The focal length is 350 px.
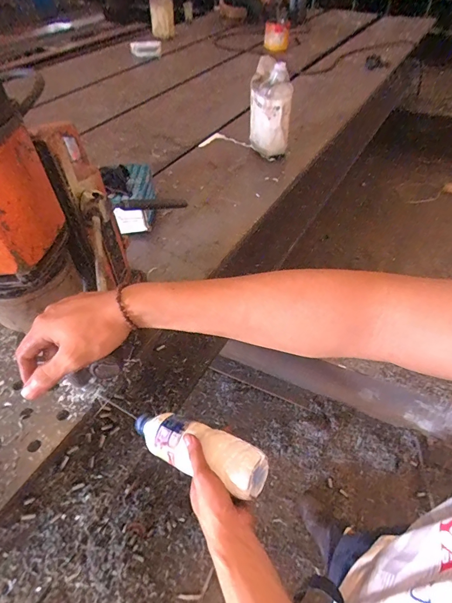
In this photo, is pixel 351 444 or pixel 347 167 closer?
pixel 347 167

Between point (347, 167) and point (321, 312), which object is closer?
point (321, 312)

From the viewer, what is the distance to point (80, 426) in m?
0.99

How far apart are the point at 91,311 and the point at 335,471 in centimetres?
124.1

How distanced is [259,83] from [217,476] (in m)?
1.19

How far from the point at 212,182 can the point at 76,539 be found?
3.656ft

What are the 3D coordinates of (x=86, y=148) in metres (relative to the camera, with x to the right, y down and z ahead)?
(-0.559, -0.615, 1.418)

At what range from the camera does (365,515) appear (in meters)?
1.19

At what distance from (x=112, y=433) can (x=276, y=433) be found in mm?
657

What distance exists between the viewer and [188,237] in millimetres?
1042

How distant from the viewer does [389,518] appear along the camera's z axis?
1178 millimetres

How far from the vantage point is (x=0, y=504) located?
0.59 meters

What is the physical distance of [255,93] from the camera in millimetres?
1201

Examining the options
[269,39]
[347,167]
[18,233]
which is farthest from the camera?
[269,39]

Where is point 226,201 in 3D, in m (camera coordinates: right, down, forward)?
(0.001, -0.326, 1.153)

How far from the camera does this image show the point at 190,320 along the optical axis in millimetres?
351

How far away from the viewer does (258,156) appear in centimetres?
134.4

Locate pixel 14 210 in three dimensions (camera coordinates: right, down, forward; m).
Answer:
(-0.243, -0.105, 0.407)

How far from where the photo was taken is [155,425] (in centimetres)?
53.1

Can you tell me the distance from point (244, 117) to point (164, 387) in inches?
40.67

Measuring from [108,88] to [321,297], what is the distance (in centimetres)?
207.2

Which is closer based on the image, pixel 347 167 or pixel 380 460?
pixel 347 167

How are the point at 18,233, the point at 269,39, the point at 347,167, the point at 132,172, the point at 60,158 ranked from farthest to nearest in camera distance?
the point at 269,39
the point at 132,172
the point at 347,167
the point at 60,158
the point at 18,233
